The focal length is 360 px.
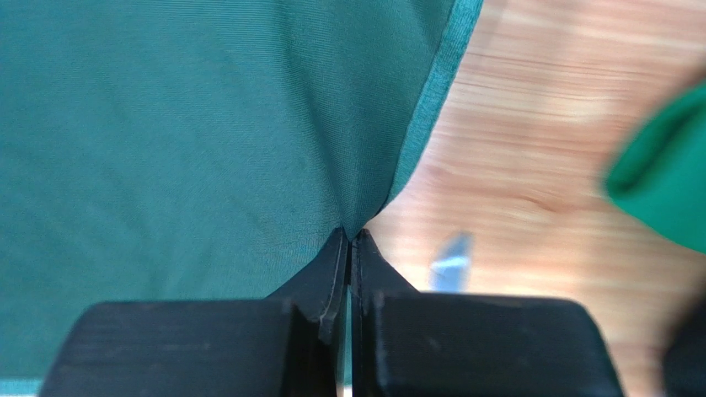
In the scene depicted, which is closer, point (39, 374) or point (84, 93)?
point (84, 93)

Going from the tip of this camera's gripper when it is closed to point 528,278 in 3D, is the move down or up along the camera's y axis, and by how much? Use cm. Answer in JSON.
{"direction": "down", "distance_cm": 2.4}

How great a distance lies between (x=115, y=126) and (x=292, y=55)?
0.241 feet

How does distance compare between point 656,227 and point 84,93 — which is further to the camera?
point 656,227

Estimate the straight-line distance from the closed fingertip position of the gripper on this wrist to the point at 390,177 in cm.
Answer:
3.1

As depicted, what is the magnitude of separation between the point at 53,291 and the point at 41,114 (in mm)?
83

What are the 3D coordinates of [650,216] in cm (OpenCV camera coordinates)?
(12.6, 0.8, 14.7)

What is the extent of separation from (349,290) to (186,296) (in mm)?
112

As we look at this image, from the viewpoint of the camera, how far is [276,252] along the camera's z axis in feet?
0.53

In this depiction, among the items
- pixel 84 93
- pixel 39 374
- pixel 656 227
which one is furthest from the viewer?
pixel 39 374

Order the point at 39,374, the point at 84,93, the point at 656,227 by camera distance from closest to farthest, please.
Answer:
the point at 84,93
the point at 656,227
the point at 39,374

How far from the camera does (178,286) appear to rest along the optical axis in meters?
0.17

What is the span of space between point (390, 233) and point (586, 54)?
105mm

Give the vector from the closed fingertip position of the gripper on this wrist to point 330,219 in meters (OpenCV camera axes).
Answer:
(-0.007, -0.007, 0.006)

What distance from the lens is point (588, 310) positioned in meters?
0.19

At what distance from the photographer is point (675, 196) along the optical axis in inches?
5.57

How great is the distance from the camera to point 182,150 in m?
0.14

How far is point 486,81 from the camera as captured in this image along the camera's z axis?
137mm

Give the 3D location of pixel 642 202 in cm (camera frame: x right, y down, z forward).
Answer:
(11.9, 0.2, 14.3)

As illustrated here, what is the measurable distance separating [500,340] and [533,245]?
0.16 meters

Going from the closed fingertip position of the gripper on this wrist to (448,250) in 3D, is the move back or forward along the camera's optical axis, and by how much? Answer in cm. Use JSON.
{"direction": "forward", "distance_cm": 1.9}

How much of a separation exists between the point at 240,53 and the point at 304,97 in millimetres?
27

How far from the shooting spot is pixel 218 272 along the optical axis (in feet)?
0.54

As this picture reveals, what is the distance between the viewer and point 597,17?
13.0 cm

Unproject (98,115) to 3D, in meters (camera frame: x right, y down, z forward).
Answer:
(-0.095, -0.031, 0.133)

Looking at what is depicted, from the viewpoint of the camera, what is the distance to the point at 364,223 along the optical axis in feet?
0.52
